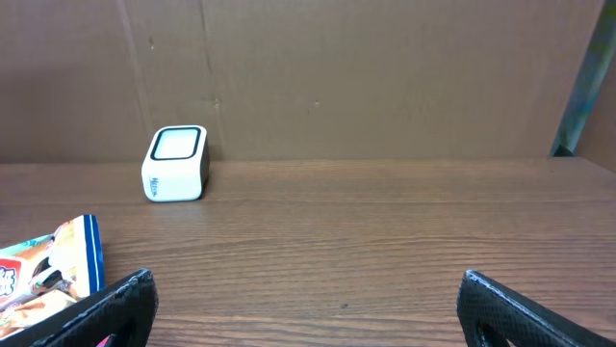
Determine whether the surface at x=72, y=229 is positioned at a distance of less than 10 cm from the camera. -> no
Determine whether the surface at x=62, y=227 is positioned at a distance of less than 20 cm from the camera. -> no
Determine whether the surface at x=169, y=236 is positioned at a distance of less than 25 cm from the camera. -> no
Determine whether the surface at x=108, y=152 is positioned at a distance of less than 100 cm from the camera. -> yes
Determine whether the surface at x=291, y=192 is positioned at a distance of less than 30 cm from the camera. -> no
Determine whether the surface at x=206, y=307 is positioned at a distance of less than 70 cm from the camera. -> yes
